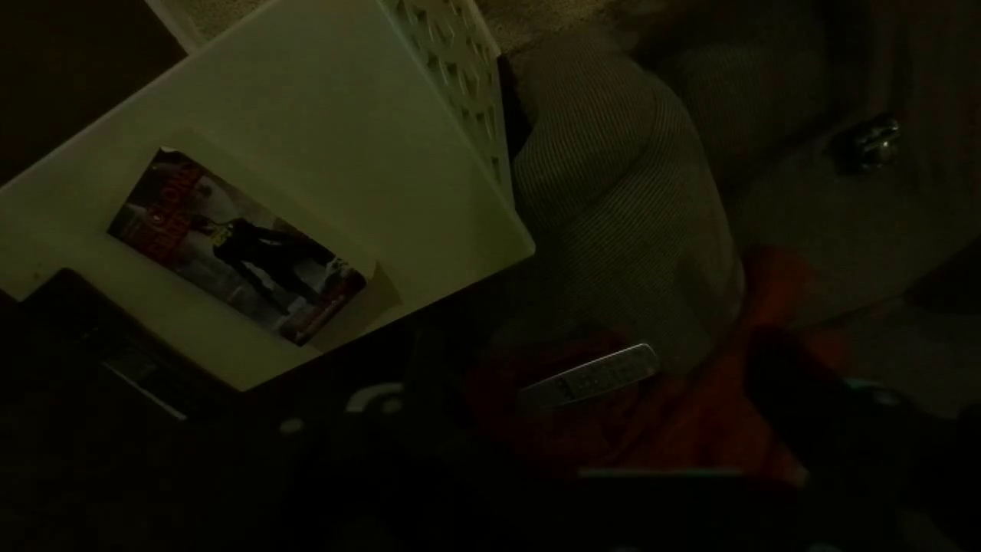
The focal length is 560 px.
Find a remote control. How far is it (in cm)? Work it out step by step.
Pixel: (590, 379)
Edges: (521, 403), (657, 356)
Size in pixels = sqrt((657 - 521)^2 + (403 - 356)^2) = 144 px
Real size ≈ 16.2 cm
Distance = focal length * real size / size in pixels = 560 * 16.2 / 144 = 63.0 cm
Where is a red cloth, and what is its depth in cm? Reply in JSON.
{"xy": [713, 418], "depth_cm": 66.3}
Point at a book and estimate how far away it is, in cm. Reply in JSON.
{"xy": [245, 244], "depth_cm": 43.4}
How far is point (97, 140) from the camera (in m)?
0.417
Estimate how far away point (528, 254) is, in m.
0.481
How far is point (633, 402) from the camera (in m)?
0.633
